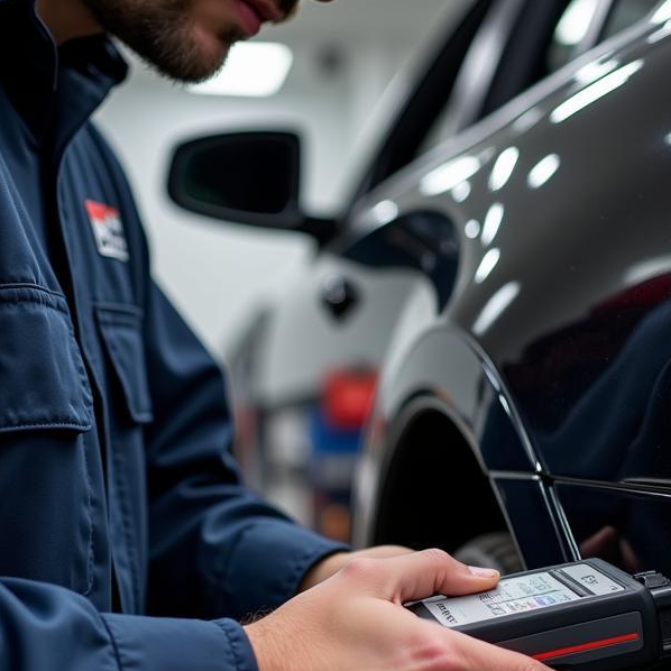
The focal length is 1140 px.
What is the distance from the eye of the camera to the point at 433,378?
3.26 ft

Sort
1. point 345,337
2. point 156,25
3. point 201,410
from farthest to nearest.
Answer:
point 345,337, point 201,410, point 156,25

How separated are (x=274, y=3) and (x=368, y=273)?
540 millimetres

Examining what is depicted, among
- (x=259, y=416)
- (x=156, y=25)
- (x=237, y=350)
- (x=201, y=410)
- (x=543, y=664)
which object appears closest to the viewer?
(x=543, y=664)

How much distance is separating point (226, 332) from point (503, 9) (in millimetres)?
7166

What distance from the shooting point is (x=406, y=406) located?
1091 millimetres

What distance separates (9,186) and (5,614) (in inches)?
13.4

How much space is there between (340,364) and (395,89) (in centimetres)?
61

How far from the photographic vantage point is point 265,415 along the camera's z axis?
2.40 m

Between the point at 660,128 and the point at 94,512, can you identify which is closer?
the point at 660,128

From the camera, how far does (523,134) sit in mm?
1004

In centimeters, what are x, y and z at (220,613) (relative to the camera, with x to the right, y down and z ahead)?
(-11, 26, 108)

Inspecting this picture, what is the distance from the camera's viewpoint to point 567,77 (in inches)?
40.6

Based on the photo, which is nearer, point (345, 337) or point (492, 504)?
point (492, 504)

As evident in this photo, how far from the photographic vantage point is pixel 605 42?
3.47 feet

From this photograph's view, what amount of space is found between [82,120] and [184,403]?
1.20 ft

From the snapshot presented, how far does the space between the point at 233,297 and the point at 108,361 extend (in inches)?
311

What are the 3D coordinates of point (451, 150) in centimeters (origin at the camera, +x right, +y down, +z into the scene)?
(14, -22, 136)

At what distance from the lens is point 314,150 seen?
9170mm

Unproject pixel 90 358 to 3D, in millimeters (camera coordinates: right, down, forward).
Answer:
(-201, 19, 953)

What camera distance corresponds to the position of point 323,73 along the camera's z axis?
8.94 meters

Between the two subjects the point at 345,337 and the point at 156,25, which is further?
the point at 345,337

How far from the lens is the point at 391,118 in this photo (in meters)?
1.99
